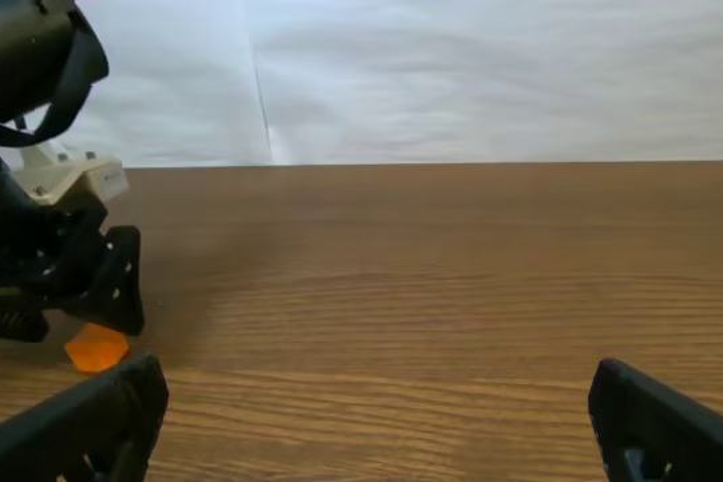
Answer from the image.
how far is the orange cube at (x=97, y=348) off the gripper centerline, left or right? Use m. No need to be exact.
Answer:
About 0.21 metres left.
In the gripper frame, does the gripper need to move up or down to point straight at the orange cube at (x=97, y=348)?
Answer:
Move the gripper down.
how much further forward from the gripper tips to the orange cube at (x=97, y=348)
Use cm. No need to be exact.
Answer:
Looks like 17 centimetres.
